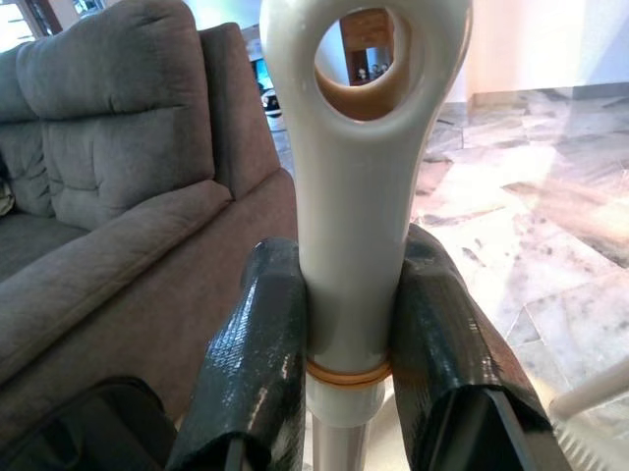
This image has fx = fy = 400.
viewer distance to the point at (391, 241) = 3 inches.
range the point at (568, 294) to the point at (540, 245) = 9 inches.
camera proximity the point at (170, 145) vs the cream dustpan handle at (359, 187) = The cream dustpan handle at (359, 187).
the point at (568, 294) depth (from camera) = 41 inches.
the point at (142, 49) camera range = 32 inches.
